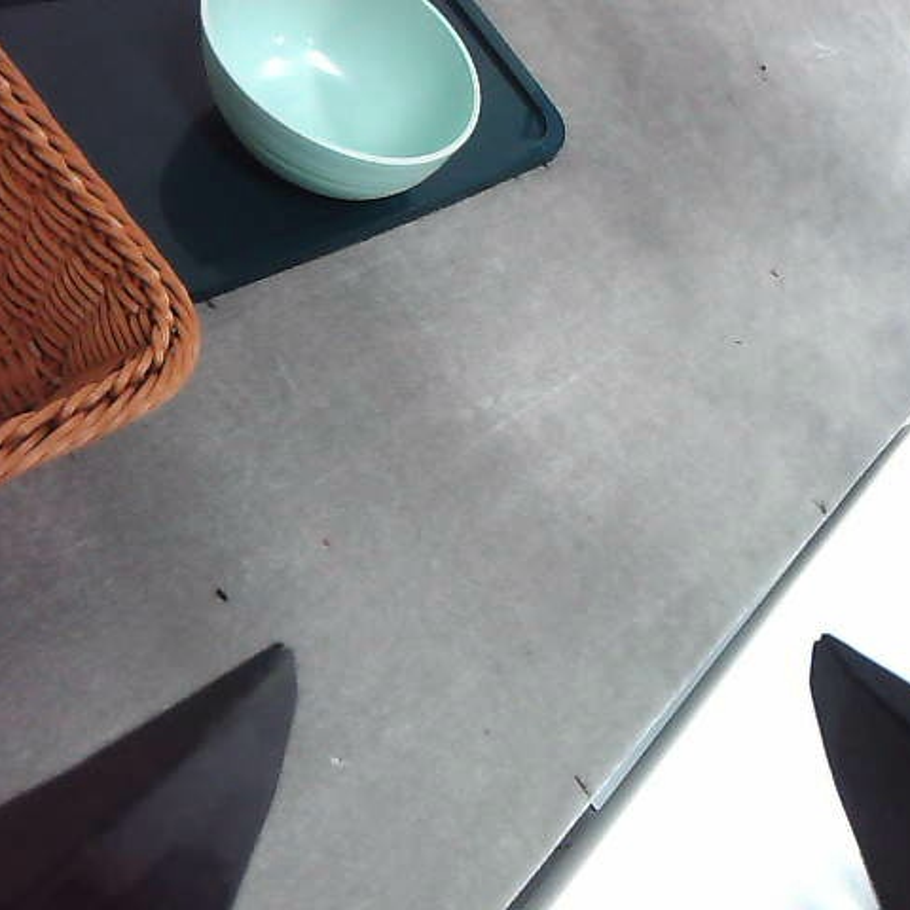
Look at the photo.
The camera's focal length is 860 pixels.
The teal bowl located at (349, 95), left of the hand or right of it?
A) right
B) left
B
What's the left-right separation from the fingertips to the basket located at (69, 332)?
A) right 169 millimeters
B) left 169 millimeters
B
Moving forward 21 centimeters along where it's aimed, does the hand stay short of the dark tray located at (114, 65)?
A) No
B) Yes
B
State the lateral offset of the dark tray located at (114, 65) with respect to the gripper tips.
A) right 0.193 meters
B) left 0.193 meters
B
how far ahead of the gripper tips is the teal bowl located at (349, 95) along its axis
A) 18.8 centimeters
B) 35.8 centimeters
B
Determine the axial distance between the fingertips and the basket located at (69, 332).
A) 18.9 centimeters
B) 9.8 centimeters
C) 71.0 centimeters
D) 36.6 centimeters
A
